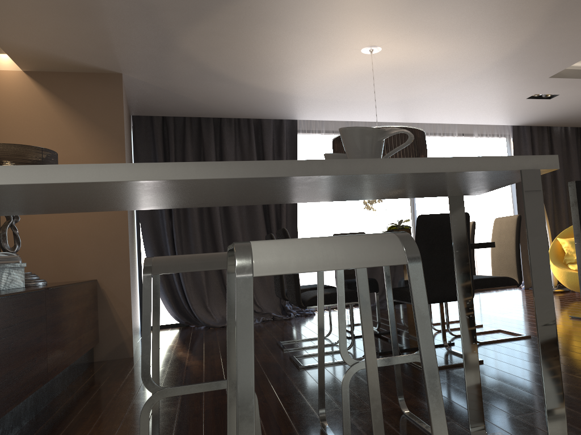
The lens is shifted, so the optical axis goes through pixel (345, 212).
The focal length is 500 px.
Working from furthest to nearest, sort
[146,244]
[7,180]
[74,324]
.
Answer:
[146,244]
[74,324]
[7,180]

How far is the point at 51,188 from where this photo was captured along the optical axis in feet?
3.71

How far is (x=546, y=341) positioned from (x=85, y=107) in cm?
430

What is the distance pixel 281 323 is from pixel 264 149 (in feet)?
7.30

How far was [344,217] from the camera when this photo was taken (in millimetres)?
7031

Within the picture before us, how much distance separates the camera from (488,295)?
711cm

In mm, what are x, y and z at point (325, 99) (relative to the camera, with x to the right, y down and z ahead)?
(-225, -1283, 5649)

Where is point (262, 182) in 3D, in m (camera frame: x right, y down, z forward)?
(-0.21, -0.08, 1.28)

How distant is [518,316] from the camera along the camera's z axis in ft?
16.3

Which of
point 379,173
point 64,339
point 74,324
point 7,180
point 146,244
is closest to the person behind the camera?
point 7,180

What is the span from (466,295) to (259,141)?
5.01m

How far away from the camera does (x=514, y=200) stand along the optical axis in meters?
8.12

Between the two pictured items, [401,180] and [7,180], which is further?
[401,180]

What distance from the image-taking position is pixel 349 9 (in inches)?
142

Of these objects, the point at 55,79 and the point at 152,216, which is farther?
the point at 152,216

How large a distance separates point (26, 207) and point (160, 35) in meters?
2.77

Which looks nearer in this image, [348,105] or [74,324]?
[74,324]

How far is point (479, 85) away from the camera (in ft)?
18.2

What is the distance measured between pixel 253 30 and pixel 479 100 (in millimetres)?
3316

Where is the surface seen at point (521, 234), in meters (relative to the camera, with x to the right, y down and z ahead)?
(2.69, 0.33, 7.63)

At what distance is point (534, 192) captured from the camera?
139cm

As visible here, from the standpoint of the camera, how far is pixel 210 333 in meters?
5.31

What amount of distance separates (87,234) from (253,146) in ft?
8.44
